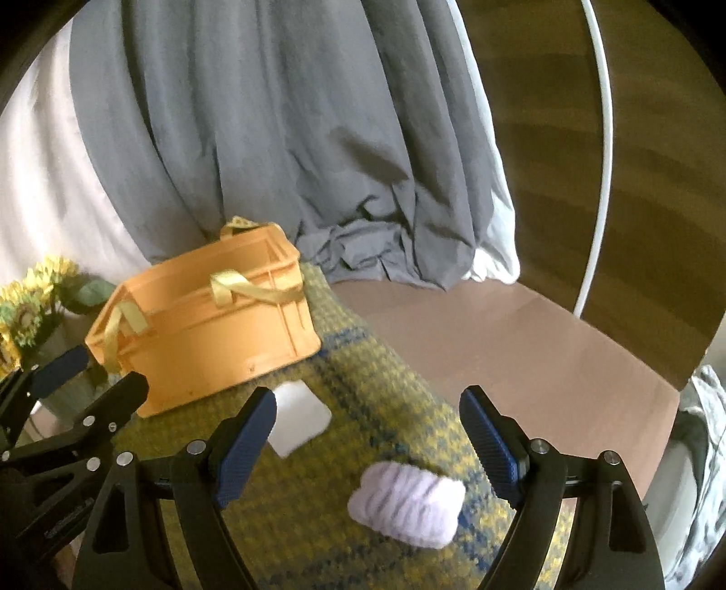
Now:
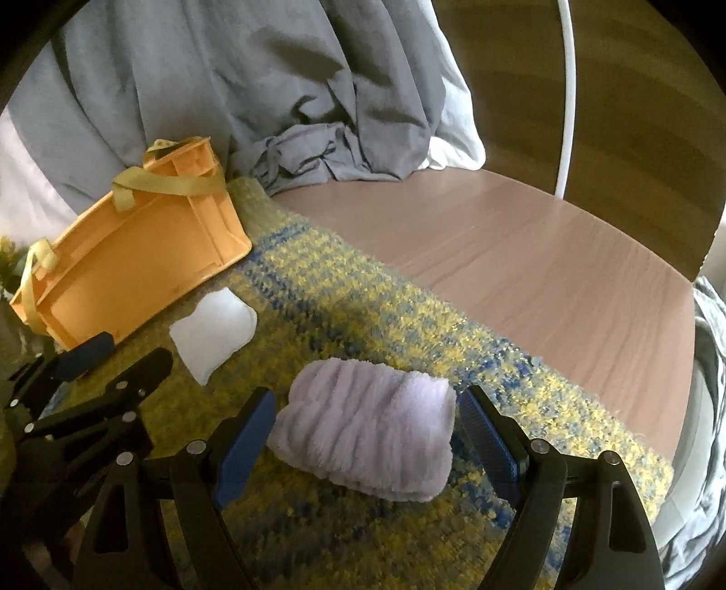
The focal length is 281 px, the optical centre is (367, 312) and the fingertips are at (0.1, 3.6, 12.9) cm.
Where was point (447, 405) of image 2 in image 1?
[460, 496]
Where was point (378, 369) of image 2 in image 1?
[423, 473]
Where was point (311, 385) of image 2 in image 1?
[380, 478]
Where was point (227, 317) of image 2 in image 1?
[306, 410]
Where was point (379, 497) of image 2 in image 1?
[409, 544]
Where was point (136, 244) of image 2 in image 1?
[224, 329]
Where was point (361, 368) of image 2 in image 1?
[412, 471]
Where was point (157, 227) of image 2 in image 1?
[244, 318]
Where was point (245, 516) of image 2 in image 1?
[315, 551]
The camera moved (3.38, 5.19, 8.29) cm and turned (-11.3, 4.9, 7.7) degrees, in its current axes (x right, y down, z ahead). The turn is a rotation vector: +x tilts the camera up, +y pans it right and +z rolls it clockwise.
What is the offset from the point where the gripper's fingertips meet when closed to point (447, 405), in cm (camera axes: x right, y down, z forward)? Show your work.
Same point in image 1: (460, 496)
Lens distortion: too large to triangulate
Estimated depth ≈ 11.6 cm
Right of the camera ≈ 3.5 cm
Down from the camera ≈ 4.1 cm
Offset = (right, down, depth) − fingertips = (3.5, 4.1, 11.6) − (0.1, 3.6, 12.9) = (3.4, 0.5, -1.3) cm
Would closing now pinch that exact spot? maybe
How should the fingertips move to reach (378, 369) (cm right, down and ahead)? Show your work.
Same point in image 1: (423, 473)
Lens distortion: too large to triangulate
Estimated depth ≈ 12.6 cm
Right of the camera = (x − centre x) × depth ÷ focal length = (378 − 367) × 12.6 ÷ 281 = 0.5 cm
Down from the camera = (y − centre y) × depth ÷ focal length = (369 − 312) × 12.6 ÷ 281 = 2.6 cm
Offset = (right, down, depth) − fingertips = (0.5, 2.6, 12.6) − (0.1, 3.6, 12.9) = (0.4, -1.0, -0.3) cm
Would closing now pinch that exact spot? maybe
